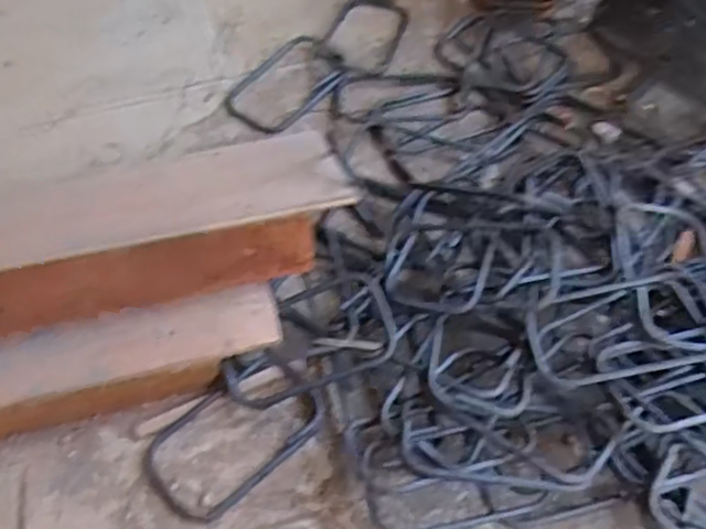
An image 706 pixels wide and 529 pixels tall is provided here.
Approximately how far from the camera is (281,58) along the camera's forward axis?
85.2 cm

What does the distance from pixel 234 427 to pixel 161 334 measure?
0.339ft

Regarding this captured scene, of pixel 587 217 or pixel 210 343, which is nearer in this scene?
pixel 210 343

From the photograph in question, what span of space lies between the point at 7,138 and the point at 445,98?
1.572 ft

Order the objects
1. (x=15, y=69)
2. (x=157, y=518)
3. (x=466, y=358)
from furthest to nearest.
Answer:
1. (x=15, y=69)
2. (x=466, y=358)
3. (x=157, y=518)

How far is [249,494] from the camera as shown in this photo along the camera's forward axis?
1.929ft

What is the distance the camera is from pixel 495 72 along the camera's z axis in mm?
830

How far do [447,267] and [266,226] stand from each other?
7.26 inches

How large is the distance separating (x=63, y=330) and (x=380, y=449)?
26.5cm

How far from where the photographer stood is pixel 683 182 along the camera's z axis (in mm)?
733

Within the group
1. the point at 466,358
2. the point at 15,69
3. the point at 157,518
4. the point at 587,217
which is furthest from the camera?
the point at 15,69

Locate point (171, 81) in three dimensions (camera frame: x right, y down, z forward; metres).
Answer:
(-0.206, -0.209, 0.826)

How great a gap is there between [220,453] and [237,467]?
21 millimetres

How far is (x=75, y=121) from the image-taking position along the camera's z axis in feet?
2.595

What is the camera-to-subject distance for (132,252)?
0.546 meters

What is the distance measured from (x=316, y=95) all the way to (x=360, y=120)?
64 mm

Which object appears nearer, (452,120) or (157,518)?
(157,518)

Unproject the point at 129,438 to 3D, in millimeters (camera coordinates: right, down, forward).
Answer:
(-187, 145, 606)

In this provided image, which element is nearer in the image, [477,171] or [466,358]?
[466,358]

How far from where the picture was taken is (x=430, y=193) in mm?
692

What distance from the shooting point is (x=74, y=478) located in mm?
584

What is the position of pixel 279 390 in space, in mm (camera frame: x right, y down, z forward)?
(-64, 110, 634)

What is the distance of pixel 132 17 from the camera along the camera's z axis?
0.868m
